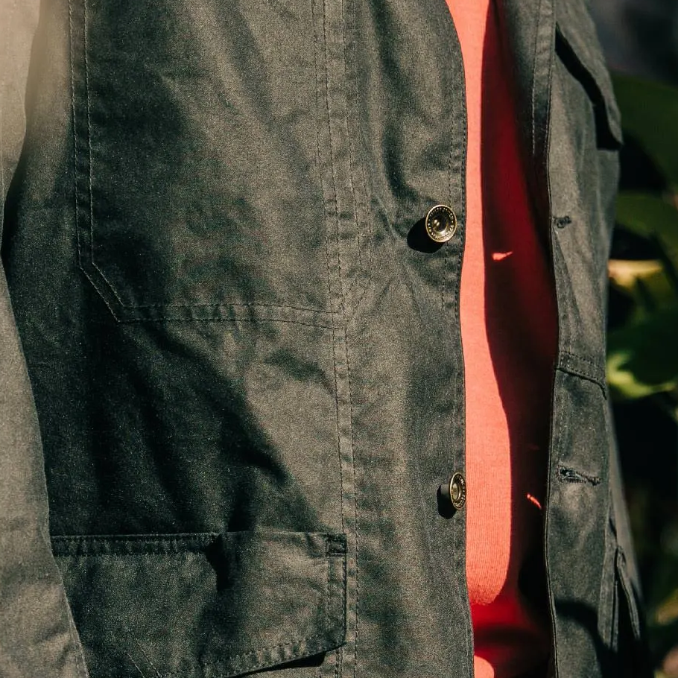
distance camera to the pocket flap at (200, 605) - 109.1 centimetres.
